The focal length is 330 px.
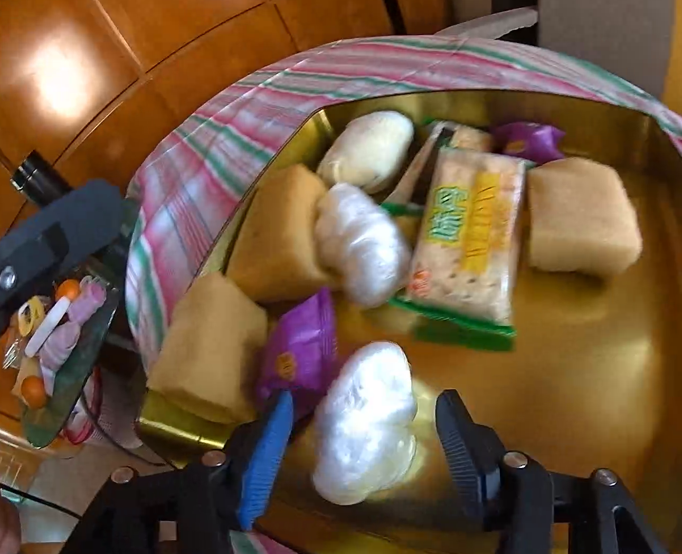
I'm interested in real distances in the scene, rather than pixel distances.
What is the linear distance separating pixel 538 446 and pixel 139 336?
31.9cm

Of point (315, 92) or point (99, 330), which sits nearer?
point (99, 330)

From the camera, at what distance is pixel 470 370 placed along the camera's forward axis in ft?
0.47

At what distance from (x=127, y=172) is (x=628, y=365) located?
0.92m

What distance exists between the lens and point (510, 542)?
40 millimetres

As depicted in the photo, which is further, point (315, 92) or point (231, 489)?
point (315, 92)

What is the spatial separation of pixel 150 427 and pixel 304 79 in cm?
53.3

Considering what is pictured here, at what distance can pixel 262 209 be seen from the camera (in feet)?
0.62

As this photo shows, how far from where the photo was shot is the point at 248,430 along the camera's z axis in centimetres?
8.8

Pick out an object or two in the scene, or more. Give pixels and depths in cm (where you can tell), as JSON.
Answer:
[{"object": "gold tin tray", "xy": [668, 196]}, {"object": "green-and-yellow cracker packet", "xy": [470, 236], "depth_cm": 14.5}, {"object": "plastic-wrapped white ball", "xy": [359, 252], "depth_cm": 16.1}]

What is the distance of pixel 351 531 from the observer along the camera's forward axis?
11.3cm

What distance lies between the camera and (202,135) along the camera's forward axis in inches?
19.22

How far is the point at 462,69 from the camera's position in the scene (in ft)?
1.06

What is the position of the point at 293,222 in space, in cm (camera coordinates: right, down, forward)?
(-2.5, -2.9, 16.7)

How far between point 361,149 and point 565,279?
0.15m

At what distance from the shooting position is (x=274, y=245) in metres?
0.16

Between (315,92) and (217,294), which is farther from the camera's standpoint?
(315,92)

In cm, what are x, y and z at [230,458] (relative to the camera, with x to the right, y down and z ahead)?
(-3.0, 4.7, 7.4)
